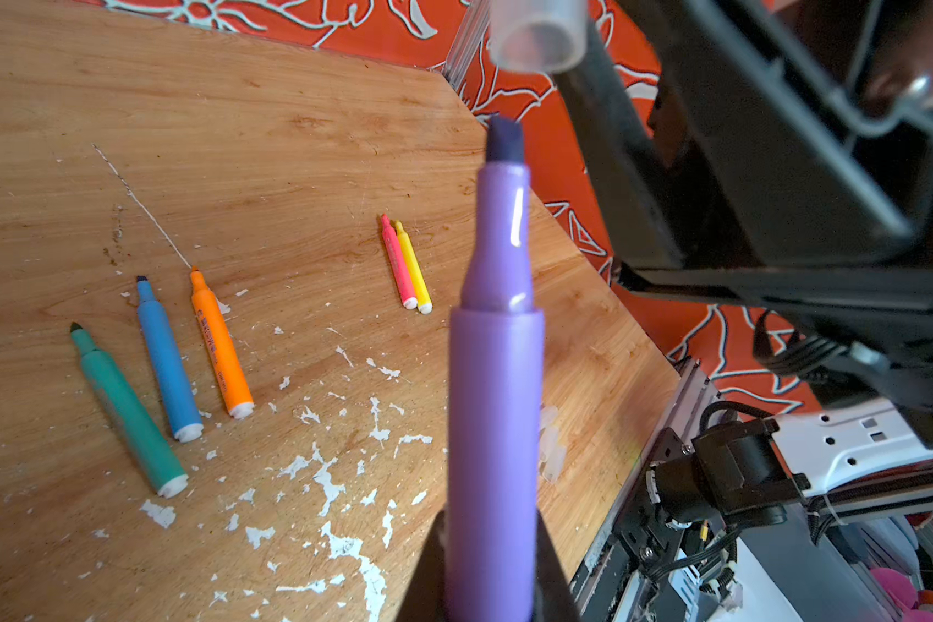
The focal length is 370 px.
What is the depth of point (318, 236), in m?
0.39
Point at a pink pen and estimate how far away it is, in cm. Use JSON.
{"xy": [406, 290], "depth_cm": 39.4}
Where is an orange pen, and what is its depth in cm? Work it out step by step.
Position in the image: (234, 386)
Edges: (192, 269), (244, 417)
Size in the image = sqrt((244 - 192)^2 + (417 - 269)^2) = 157 px
Physical size: about 12.2 cm
Distance from the camera = focal length * physical size / size in the image = 370 * 12.2 / 157 = 28.8 cm
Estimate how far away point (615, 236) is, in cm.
10.0
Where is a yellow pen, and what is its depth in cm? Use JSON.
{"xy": [402, 235], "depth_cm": 43.3}
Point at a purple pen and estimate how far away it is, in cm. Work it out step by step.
Position in the image: (505, 494)
Edges: (449, 385), (541, 388)
Size in the image = sqrt((541 - 449)^2 + (388 - 385)^2) = 92 px
Physical size: about 1.4 cm
Distance from the camera = focal length * physical size / size in the image = 370 * 1.4 / 92 = 5.6 cm
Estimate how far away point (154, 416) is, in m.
0.24
